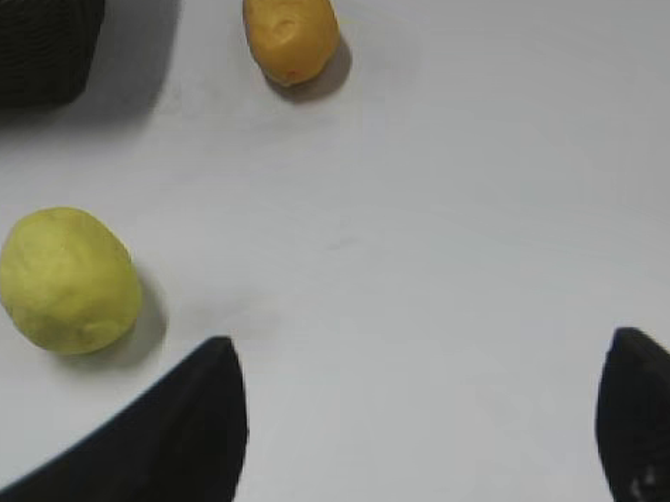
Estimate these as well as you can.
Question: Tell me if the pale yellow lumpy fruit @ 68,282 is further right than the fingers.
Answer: No

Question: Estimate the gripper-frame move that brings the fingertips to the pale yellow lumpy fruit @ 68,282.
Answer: 16.0 cm left, then 7.4 cm down, then 18.8 cm forward

